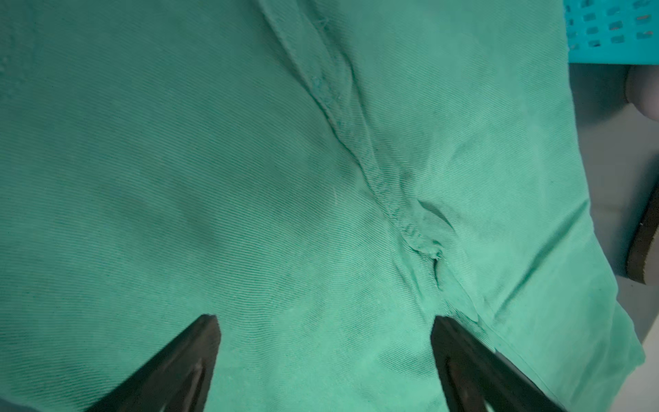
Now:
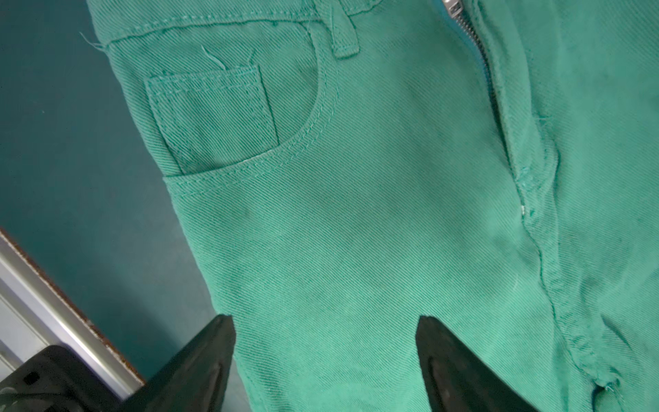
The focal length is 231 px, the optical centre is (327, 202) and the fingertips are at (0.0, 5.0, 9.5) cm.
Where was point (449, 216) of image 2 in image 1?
[259, 147]
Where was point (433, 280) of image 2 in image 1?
[265, 221]
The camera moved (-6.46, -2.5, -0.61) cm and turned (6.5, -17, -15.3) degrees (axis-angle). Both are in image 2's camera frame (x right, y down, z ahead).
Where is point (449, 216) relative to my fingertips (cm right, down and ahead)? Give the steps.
In image 1: (259, 147)
Lens distortion: small
Corrected for the turn = (259, 147) rotated by (-6.5, 17, 15.3) degrees = (342, 169)
Shift in x = 342 − 449 = -107 px
Pixels from centre = 342 − 327 = 15 px
Depth = (focal length × move right − pixels from centre × move ahead) / shift = (231 × (-6.46) − 15 × (-0.61)) / (-107) = (-1492.26 − (-9.15)) / (-107) = -1483.11 / (-107) = 13.9 cm
Right of the camera = (x − centre x) × depth / focal length = (449 − 327) × 13.9 / 231 = 7.3 cm
Down from the camera = (y − centre y) × depth / focal length = (216 − 202) × 13.9 / 231 = 0.8 cm
Offset = (right, down, depth) − fingertips = (7.3, 0.8, 13.9) − (0.0, 5.0, 9.5) = (7.3, -4.2, 4.4) cm
Between the fingers? no
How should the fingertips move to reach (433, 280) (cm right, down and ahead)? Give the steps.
In image 1: (265, 221)
Lens distortion: small
Corrected for the turn = (265, 221) rotated by (-6.5, 17, 15.3) degrees = (328, 239)
Shift in x = 328 − 433 = -105 px
Pixels from centre = 328 − 327 = 1 px
Depth = (focal length × move right − pixels from centre × move ahead) / shift = (231 × (-6.46) − 1 × (-0.61)) / (-105) = (-1492.26 − (-0.61)) / (-105) = -1491.65 / (-105) = 14.2 cm
Right of the camera ≈ 6.5 cm
Down from the camera ≈ 4.5 cm
Offset = (right, down, depth) − fingertips = (6.5, 4.5, 14.2) − (0.0, 5.0, 9.5) = (6.5, -0.5, 4.7) cm
Between the fingers? no
